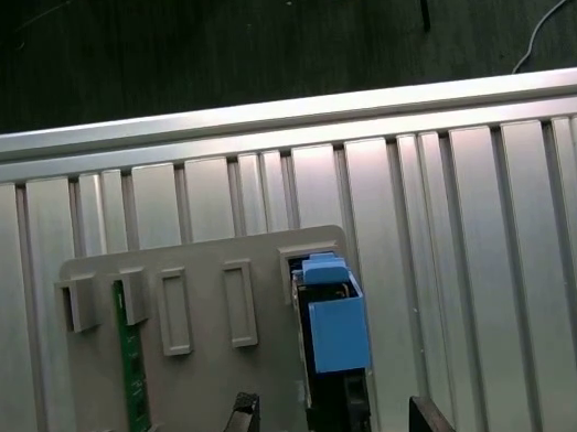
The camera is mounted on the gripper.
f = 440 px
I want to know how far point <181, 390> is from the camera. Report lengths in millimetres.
308mm
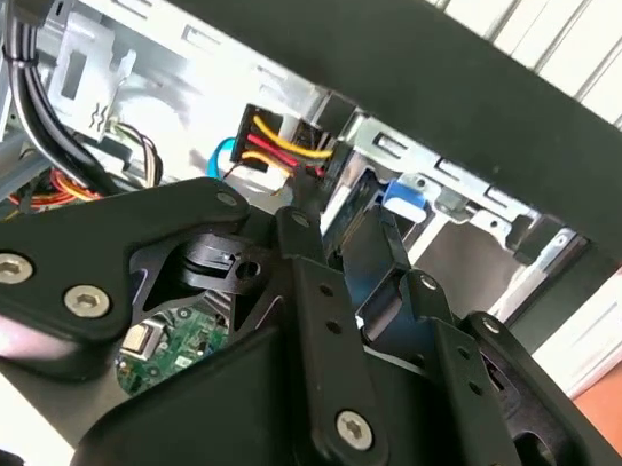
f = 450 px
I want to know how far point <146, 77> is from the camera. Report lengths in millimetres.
302mm
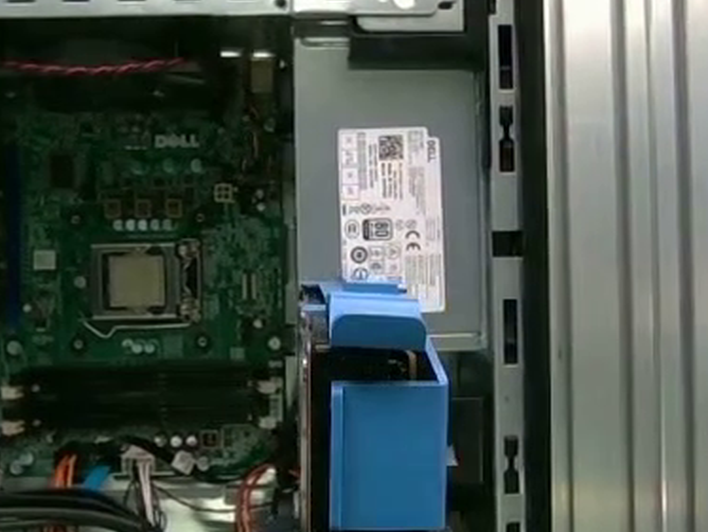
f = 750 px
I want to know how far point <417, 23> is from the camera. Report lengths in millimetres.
298mm
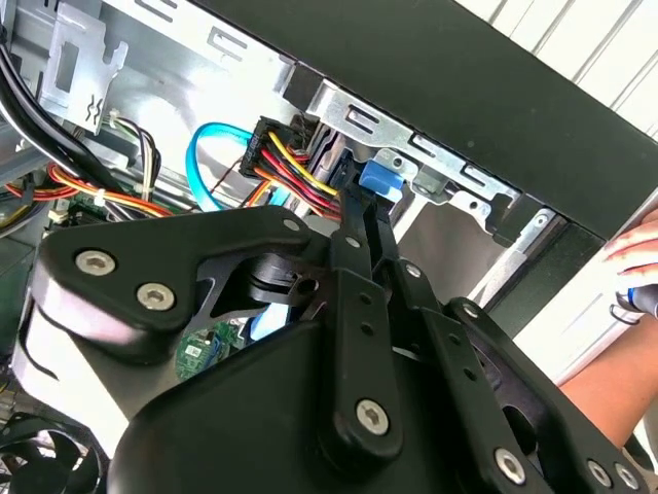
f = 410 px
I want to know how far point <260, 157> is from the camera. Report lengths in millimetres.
163mm
